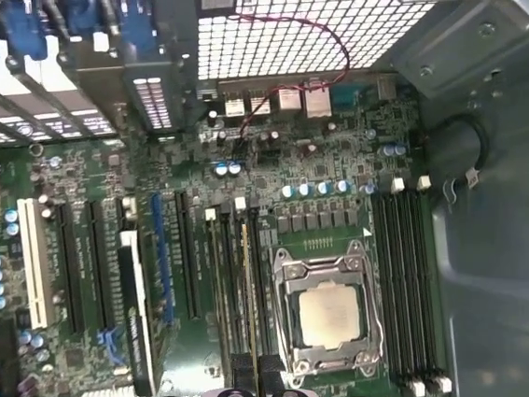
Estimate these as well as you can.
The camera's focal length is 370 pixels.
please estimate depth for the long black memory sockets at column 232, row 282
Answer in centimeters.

about 26.7 centimeters

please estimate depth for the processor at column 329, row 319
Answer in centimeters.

about 26.7 centimeters

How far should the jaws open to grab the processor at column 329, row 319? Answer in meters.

about 0.045 meters

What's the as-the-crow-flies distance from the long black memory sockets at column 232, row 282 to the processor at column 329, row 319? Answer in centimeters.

about 7.5 centimeters

